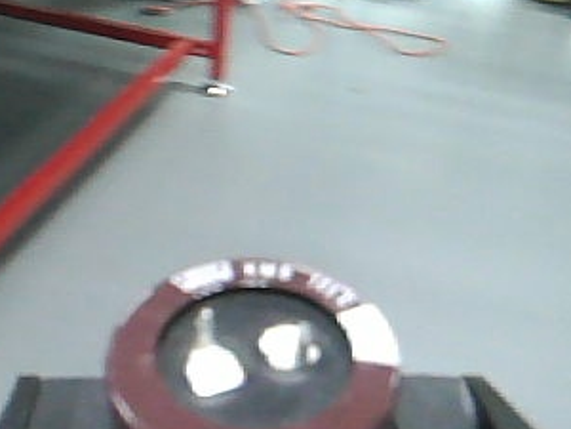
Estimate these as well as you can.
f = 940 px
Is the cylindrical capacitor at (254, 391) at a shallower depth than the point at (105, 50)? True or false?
True.

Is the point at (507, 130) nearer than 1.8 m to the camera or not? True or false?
False.

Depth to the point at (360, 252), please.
The point at (360, 252) sits about 2.09 m away.

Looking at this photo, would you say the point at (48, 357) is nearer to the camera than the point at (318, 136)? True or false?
True.

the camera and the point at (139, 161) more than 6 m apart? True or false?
False.

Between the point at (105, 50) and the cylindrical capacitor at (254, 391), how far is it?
Roughly 2.92 m in a straight line.

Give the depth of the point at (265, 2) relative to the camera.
The point at (265, 2) sits about 3.41 m away.

